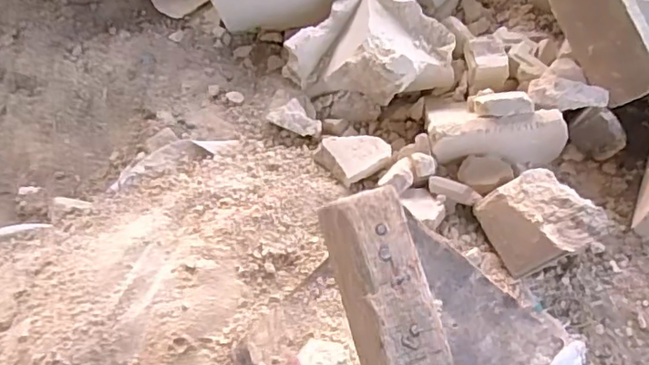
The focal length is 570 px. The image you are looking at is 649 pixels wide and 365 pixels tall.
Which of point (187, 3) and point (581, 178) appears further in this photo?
point (187, 3)

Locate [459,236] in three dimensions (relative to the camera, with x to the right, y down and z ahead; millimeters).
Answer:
(167, 67, 689)

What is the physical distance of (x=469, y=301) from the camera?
1.939 ft

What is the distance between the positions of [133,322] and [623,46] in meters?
0.63

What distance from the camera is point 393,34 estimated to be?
29.15 inches

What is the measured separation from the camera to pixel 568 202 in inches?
24.05

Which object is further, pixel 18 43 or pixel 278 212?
pixel 18 43

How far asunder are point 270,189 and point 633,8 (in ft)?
1.56

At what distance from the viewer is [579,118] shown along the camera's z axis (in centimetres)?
69.8

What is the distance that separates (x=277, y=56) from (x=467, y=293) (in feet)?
1.47

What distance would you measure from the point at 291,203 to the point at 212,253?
0.10 m

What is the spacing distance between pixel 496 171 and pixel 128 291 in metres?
0.44

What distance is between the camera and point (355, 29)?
30.23 inches

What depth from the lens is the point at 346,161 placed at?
0.70 m

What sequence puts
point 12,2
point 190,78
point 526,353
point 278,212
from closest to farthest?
point 526,353
point 278,212
point 190,78
point 12,2

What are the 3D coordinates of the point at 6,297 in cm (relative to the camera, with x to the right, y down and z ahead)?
(-34.9, 12.7, 67.1)

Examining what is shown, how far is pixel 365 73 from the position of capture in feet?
2.39

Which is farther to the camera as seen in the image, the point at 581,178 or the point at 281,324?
the point at 581,178

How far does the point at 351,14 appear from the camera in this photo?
770 millimetres

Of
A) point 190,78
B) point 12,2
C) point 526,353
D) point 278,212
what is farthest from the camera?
point 12,2

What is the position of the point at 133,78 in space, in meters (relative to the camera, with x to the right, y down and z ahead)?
(-0.273, -0.151, 0.851)

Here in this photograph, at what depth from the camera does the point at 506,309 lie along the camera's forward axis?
0.58 meters

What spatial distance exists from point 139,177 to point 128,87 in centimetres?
17.3
